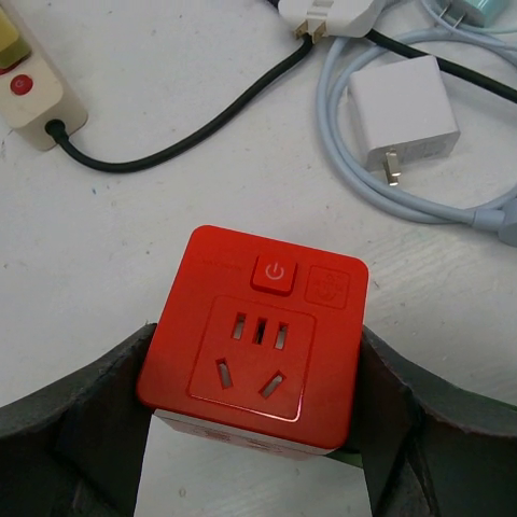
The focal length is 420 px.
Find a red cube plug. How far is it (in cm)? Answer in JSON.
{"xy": [274, 312], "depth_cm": 12.2}
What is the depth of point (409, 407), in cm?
8.1
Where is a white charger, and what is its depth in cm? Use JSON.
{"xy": [404, 113], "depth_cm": 24.4}
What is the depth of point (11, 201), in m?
0.294
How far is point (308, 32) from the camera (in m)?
0.277
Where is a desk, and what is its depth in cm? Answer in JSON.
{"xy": [59, 269], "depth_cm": 27.5}
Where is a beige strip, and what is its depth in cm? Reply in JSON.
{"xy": [22, 93], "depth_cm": 28.0}
